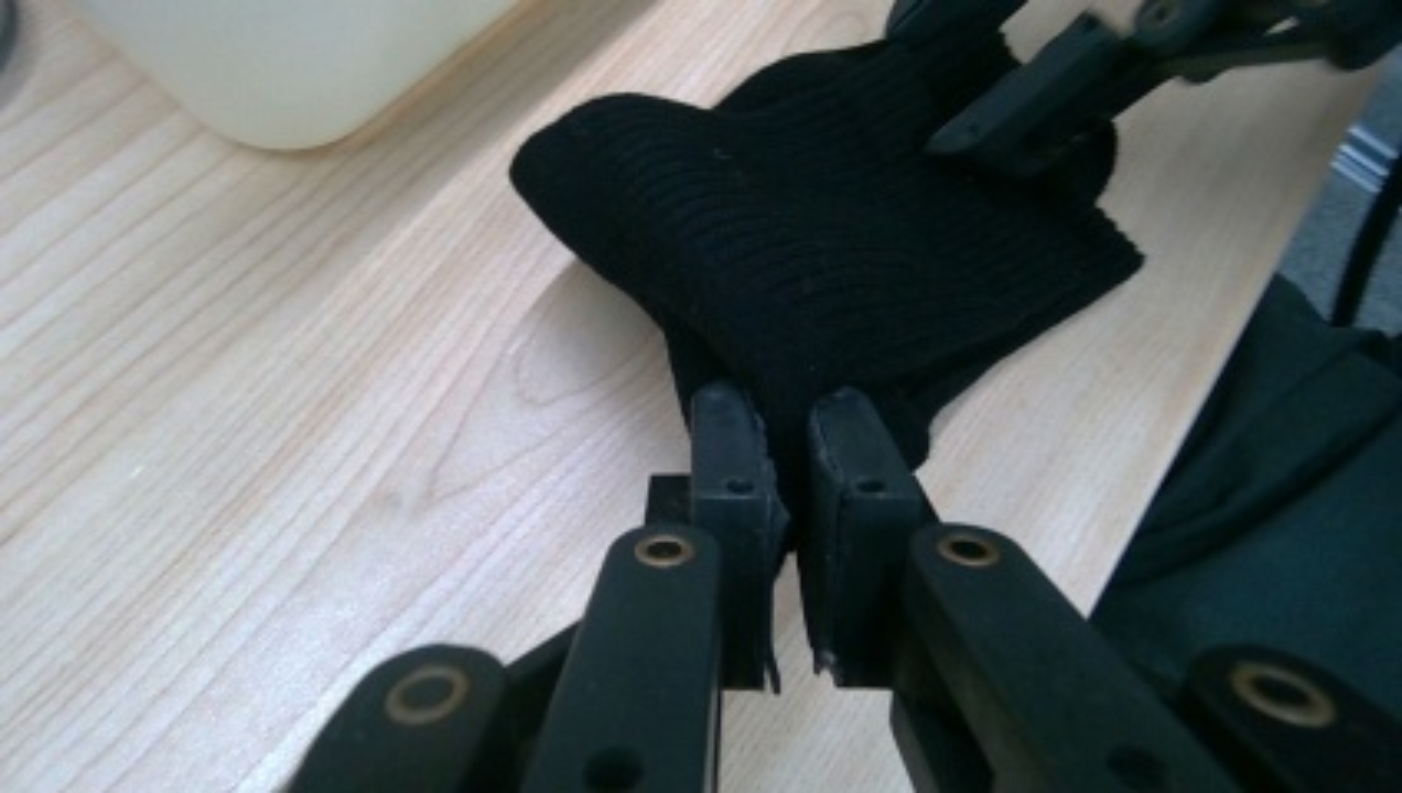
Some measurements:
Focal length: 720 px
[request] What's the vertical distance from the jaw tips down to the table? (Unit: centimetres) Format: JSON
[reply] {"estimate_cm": 4.7}
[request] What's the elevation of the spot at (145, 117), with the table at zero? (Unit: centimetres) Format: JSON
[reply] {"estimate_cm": 0.0}
